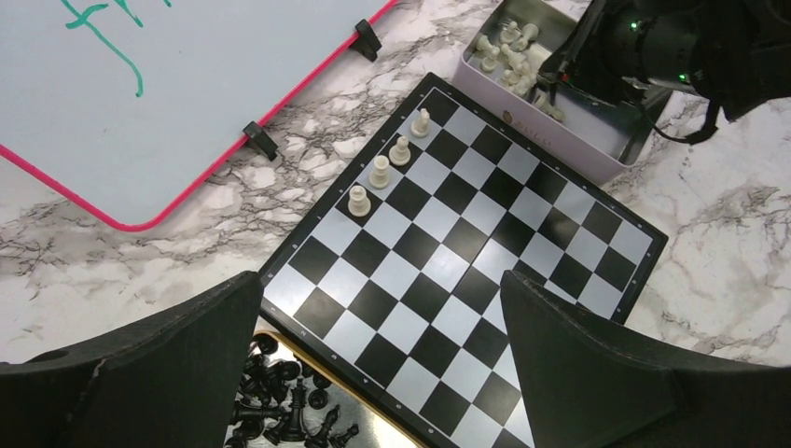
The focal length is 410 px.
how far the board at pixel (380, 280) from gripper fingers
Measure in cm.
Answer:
19.9cm
